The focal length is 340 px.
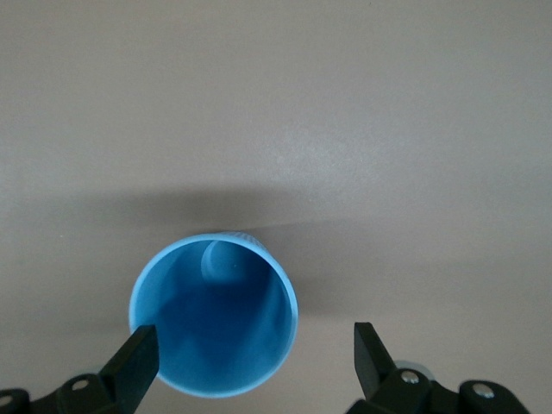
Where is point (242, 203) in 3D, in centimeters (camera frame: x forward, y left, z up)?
(26.3, 2.8, 0.4)

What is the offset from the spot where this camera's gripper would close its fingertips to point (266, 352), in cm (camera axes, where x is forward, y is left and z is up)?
(1.6, -0.5, -1.8)

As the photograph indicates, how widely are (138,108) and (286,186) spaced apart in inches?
5.07

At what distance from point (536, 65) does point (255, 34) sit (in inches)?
8.75

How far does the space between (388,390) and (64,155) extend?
27.0 centimetres

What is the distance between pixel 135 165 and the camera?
0.26 metres

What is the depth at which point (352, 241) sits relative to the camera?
268 millimetres

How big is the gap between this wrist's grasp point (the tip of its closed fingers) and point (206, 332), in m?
0.06

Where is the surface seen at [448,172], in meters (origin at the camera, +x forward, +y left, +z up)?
(0.266, -0.136, 0.028)

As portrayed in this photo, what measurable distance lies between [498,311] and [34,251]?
380 millimetres

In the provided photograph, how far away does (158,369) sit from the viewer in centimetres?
15.0

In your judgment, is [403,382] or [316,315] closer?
[403,382]

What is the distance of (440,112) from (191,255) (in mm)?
222

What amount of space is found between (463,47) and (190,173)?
235mm

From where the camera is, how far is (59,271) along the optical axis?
10.34 inches

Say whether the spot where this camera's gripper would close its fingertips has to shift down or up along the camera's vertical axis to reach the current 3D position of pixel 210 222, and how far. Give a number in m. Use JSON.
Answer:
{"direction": "up", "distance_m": 0.049}

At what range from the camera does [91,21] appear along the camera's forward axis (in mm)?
248

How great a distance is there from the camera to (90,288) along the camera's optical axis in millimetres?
265

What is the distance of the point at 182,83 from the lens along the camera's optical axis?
10.00 inches

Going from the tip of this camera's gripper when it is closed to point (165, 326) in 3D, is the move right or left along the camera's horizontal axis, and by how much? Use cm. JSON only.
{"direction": "left", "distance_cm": 5.3}

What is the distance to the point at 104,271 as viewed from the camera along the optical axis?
10.38 inches

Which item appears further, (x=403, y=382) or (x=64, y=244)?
(x=64, y=244)

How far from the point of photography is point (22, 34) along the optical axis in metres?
0.25

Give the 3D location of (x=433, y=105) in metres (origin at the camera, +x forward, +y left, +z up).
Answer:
(0.262, -0.122, 0.081)

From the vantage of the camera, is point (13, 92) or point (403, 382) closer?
point (403, 382)
